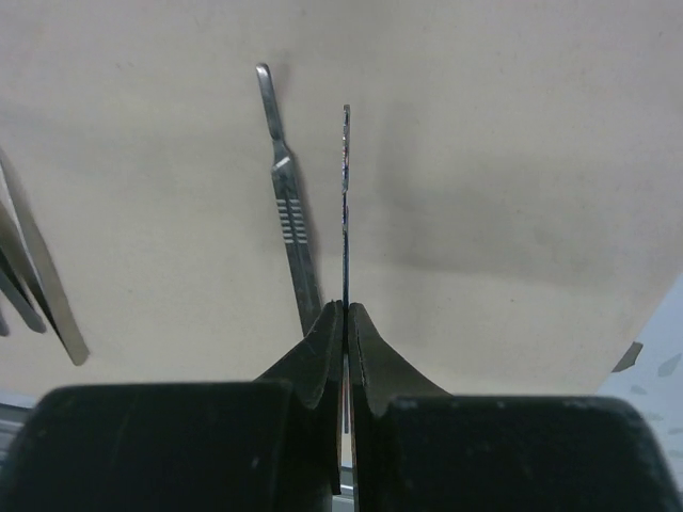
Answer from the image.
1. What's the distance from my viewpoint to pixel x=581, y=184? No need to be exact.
The distance from the camera to pixel x=581, y=184 is 142 mm.
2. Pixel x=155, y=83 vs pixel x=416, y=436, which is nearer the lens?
Looking at pixel x=155, y=83 and pixel x=416, y=436, what sits nearer the lens is pixel x=416, y=436.
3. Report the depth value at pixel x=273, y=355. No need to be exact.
Measured from the camera, pixel x=273, y=355 is 214 mm away.
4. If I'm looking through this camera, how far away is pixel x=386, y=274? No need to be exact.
The estimated depth of pixel x=386, y=274 from the camera is 175 mm.
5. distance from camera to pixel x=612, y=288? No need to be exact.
The depth of pixel x=612, y=288 is 164 mm.
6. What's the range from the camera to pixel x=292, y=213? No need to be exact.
The distance between the camera and pixel x=292, y=213 comes out to 161 mm.
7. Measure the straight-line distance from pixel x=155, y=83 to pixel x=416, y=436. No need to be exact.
Measured in 3D, the distance from pixel x=155, y=83 to pixel x=416, y=436 is 151 mm.
